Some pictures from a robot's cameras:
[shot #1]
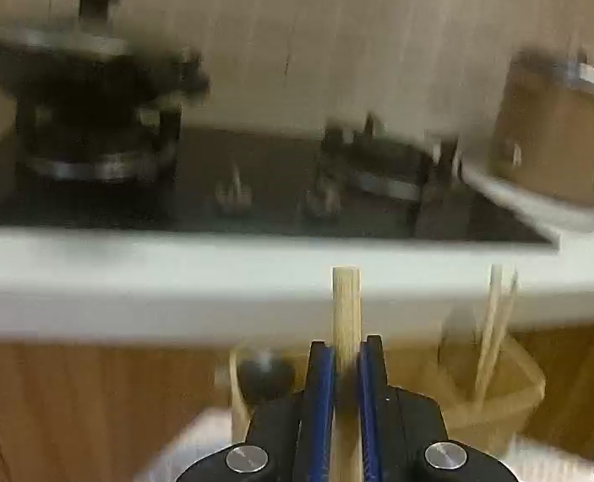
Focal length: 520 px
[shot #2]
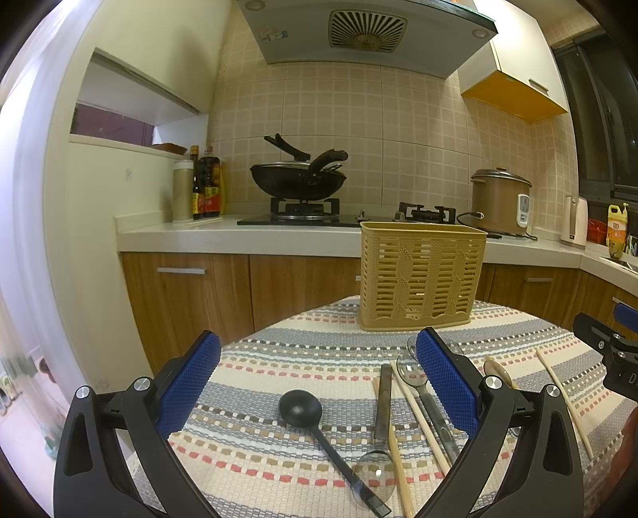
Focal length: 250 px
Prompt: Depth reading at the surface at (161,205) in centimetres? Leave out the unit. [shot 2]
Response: 70.3

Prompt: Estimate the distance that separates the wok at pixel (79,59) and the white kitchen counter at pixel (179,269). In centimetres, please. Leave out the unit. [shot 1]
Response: 23.8

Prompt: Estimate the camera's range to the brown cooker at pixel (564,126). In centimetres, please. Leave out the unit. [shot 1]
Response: 75.8

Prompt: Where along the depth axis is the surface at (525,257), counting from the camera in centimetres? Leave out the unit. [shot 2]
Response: 47.3

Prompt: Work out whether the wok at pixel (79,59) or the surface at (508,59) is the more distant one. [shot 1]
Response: surface at (508,59)

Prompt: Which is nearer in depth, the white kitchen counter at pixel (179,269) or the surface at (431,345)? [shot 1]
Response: surface at (431,345)

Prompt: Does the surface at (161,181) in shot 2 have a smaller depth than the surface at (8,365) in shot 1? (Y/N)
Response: N

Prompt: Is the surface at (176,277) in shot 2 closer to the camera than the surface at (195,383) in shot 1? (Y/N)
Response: N

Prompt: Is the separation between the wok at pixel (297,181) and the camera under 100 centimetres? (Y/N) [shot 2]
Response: Y

